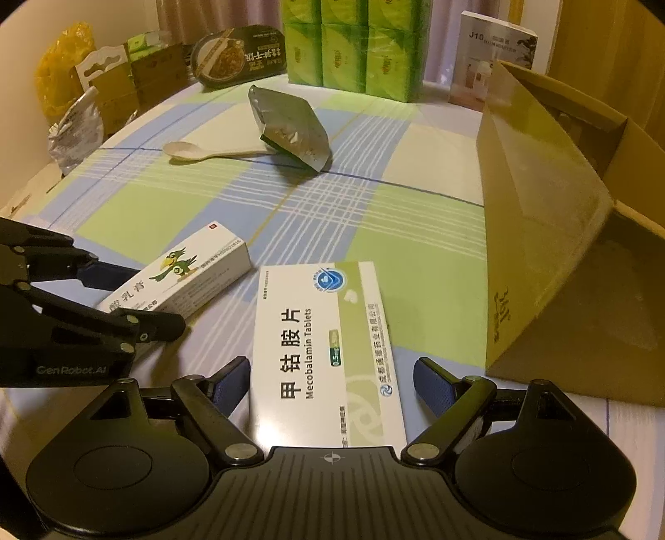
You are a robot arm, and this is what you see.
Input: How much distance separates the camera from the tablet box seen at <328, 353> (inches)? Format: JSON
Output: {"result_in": 5.2}
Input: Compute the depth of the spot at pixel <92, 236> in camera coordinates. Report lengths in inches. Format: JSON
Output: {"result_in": 9.9}
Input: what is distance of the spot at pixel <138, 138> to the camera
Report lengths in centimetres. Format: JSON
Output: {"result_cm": 39.3}
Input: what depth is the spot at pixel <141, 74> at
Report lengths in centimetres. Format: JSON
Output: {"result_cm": 80.9}
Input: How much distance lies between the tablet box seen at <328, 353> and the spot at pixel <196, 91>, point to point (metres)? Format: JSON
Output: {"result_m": 0.645}
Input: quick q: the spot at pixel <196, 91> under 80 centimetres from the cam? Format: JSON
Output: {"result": true}
